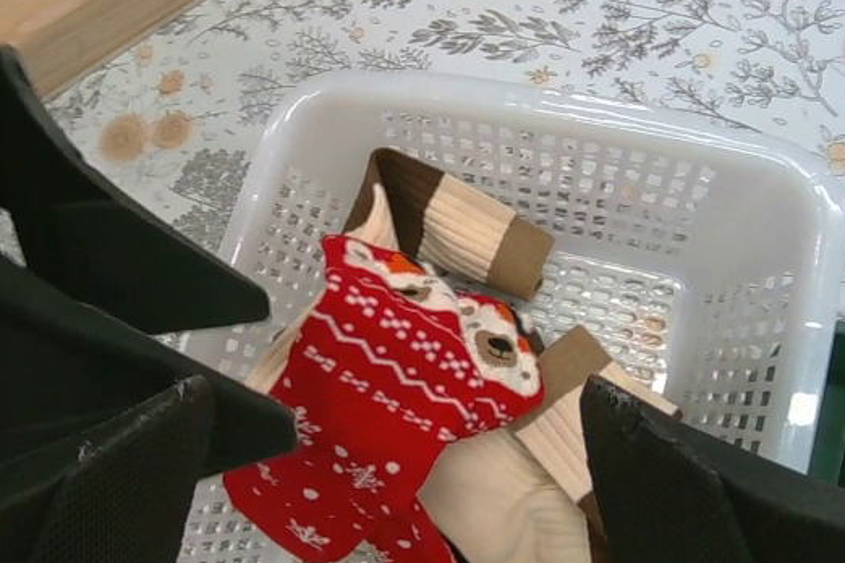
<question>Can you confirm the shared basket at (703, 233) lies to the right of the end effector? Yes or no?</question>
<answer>Yes.</answer>
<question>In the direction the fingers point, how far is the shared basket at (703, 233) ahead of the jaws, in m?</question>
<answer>0.152</answer>
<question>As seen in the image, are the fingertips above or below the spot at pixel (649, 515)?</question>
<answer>Above.</answer>
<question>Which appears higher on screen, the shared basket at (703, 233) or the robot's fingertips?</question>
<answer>The shared basket at (703, 233).</answer>
